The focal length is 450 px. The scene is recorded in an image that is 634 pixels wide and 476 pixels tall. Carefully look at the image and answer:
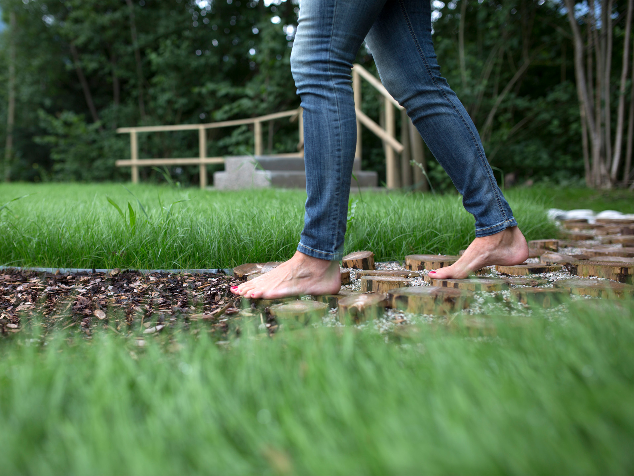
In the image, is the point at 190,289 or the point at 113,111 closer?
the point at 190,289

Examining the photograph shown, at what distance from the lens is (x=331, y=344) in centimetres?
72

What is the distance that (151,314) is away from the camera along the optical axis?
1130 millimetres

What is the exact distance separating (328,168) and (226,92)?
8.00m

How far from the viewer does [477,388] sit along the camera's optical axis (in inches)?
22.1

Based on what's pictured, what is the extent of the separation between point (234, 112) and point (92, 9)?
15.0 ft

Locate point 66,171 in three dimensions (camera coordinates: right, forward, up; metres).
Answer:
(-5.48, 9.86, 1.46)

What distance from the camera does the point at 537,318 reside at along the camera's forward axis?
80cm

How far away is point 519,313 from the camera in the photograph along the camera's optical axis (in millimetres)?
989

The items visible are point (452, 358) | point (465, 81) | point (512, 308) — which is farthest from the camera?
point (465, 81)

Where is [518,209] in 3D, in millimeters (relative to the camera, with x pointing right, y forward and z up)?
(1064, 2379, 149)

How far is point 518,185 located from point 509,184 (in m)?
0.23

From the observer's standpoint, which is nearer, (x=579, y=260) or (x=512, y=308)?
(x=512, y=308)

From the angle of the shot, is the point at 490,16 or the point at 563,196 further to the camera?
the point at 490,16

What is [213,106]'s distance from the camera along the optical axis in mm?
9586

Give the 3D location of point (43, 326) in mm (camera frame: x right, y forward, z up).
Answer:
(-654, 1074, -210)

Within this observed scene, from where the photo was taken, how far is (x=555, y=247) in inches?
75.7

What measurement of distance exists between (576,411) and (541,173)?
7.16m

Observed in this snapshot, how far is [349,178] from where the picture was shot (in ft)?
3.97

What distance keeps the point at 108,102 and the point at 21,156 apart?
238 cm

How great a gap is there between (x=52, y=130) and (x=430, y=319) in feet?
37.1

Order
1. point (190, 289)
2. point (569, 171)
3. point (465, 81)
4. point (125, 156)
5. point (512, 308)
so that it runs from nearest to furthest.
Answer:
point (512, 308)
point (190, 289)
point (465, 81)
point (569, 171)
point (125, 156)

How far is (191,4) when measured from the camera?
9820 mm
